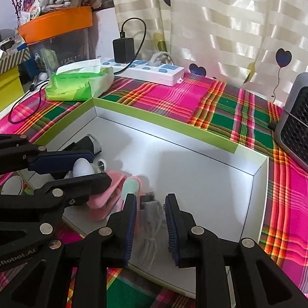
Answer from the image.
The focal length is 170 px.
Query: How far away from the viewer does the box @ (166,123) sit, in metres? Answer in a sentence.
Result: In camera coordinates, the box @ (166,123) has a depth of 0.192 metres.
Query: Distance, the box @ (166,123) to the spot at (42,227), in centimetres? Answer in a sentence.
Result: A string stretched from the box @ (166,123) to the spot at (42,227) would measure 16.2 centimetres.
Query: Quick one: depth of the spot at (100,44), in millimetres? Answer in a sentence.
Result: The range from the camera to the spot at (100,44) is 479 millimetres.
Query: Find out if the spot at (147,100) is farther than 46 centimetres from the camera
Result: no
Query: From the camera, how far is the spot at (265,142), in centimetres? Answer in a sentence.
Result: The spot at (265,142) sits 22.3 centimetres from the camera.
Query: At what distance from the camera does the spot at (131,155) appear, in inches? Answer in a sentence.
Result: The camera is separated from the spot at (131,155) by 7.7 inches.
